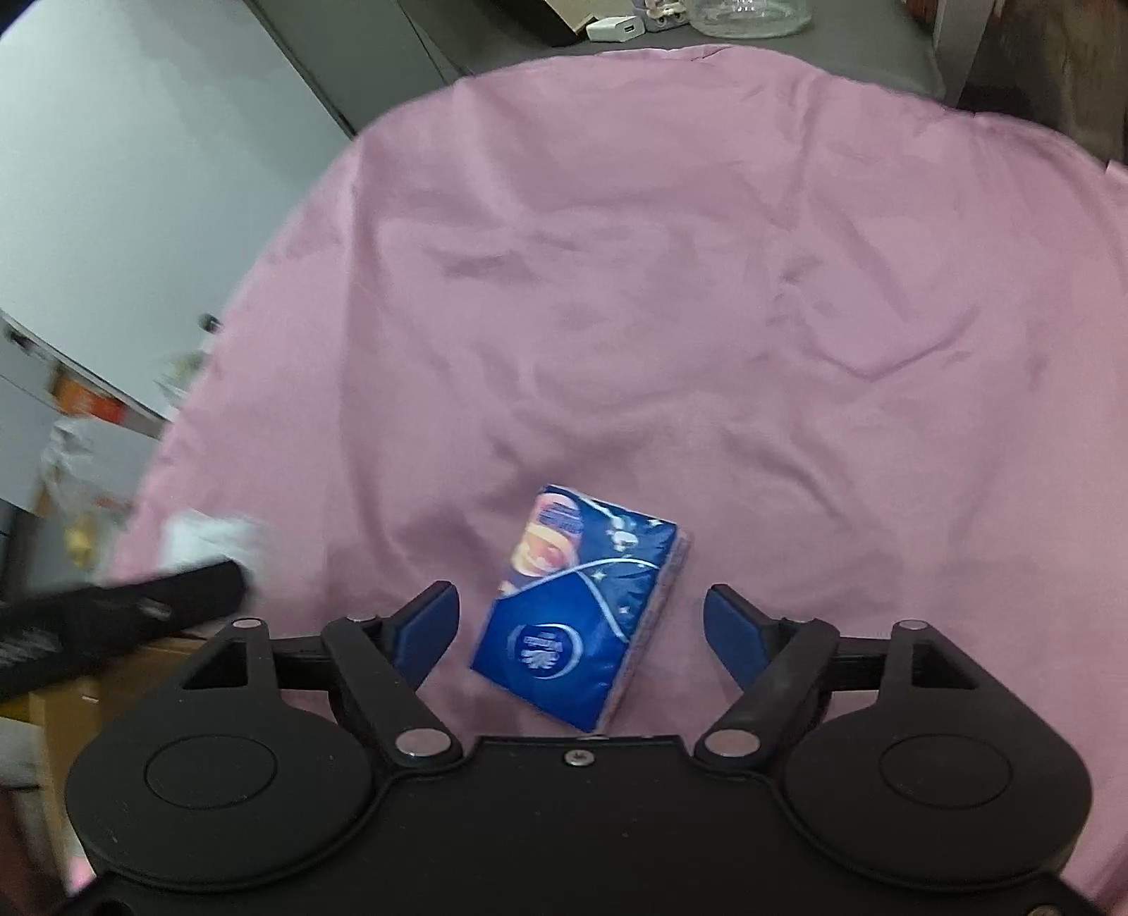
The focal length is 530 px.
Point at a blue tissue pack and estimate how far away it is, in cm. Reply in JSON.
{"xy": [589, 577], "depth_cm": 15.9}
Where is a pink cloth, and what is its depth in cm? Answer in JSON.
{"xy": [777, 306], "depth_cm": 18.8}
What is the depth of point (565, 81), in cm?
27.7
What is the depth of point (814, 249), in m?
0.19
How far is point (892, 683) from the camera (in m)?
0.07
